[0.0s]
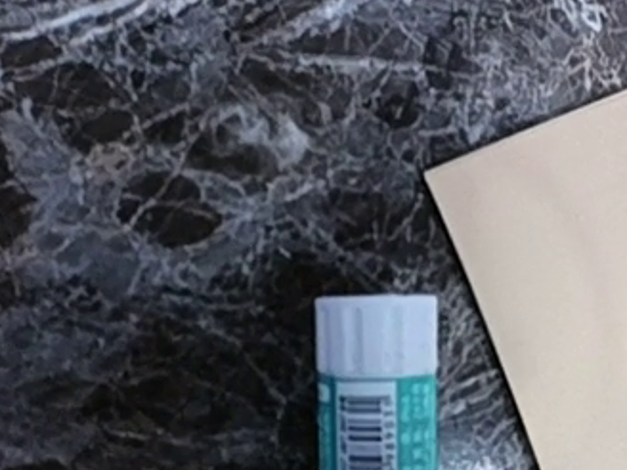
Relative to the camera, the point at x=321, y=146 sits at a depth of 14 cm.
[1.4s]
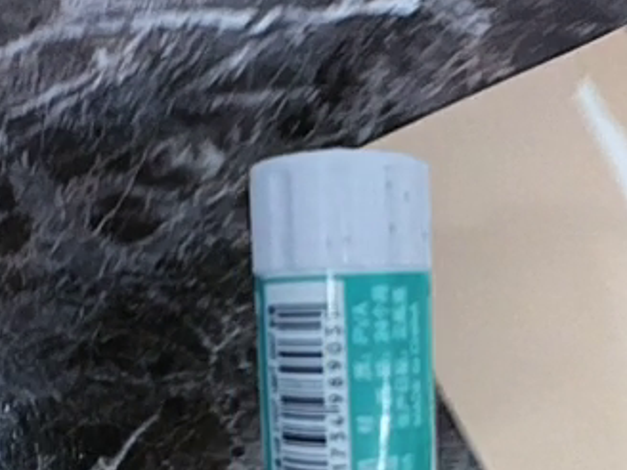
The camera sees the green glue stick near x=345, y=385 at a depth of 7 cm.
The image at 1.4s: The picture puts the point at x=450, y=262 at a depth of 19 cm.
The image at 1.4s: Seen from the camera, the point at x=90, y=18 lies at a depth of 19 cm.
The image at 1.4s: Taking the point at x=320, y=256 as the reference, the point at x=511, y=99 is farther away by 13 cm.
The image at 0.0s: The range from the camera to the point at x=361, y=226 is 14 cm.
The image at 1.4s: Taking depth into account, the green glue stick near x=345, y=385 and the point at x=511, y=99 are 16 cm apart.
